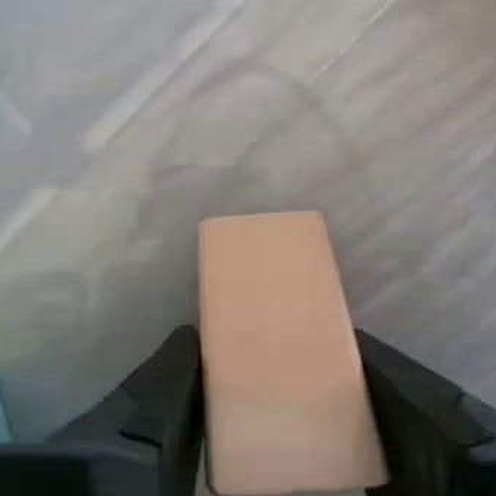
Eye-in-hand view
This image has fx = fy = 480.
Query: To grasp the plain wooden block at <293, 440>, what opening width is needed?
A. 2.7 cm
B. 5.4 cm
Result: A
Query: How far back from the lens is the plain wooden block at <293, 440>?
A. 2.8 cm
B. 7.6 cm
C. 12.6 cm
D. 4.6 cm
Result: B
